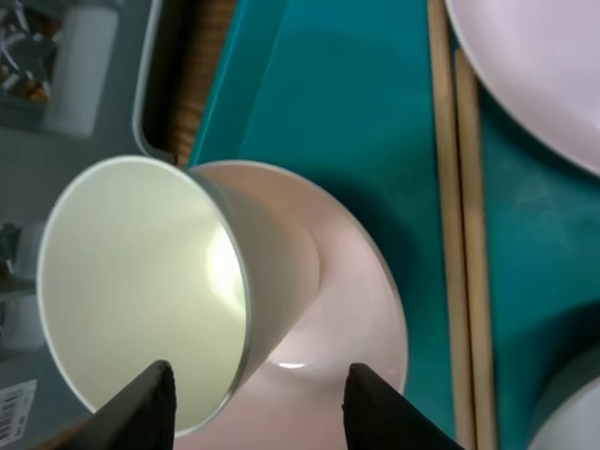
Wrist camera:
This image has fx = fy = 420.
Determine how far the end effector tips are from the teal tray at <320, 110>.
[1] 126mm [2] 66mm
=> [1]
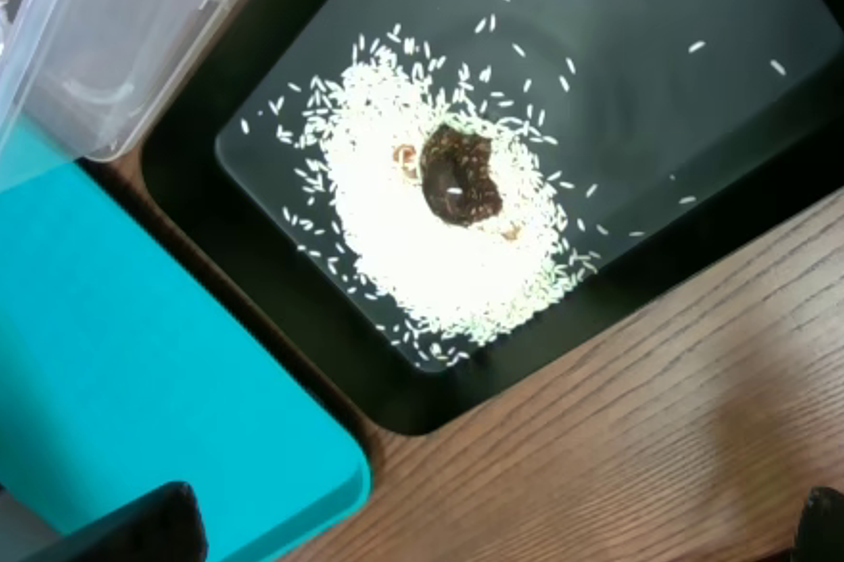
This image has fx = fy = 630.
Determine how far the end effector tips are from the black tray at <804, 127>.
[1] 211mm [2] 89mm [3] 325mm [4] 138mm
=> [1]
